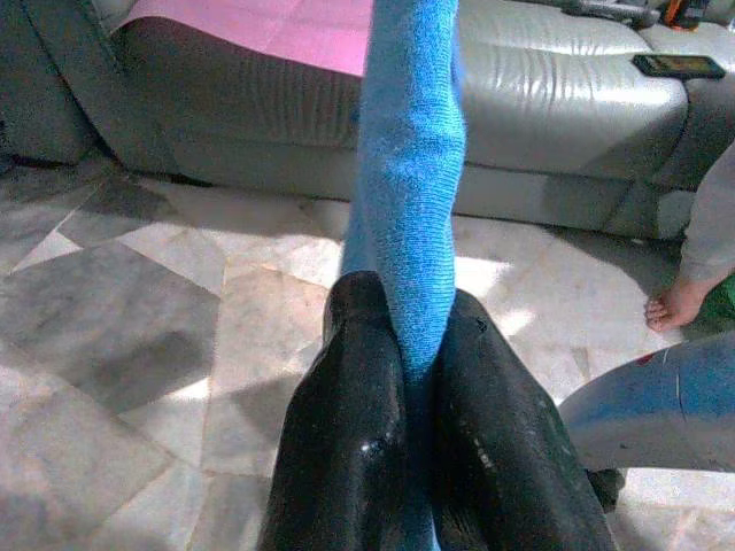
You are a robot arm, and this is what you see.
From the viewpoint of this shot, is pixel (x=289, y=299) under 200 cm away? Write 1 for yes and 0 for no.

1

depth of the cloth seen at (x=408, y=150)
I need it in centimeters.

7.6

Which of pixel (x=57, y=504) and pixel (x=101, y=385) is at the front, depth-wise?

pixel (x=57, y=504)

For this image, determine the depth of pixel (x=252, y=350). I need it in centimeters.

93.8

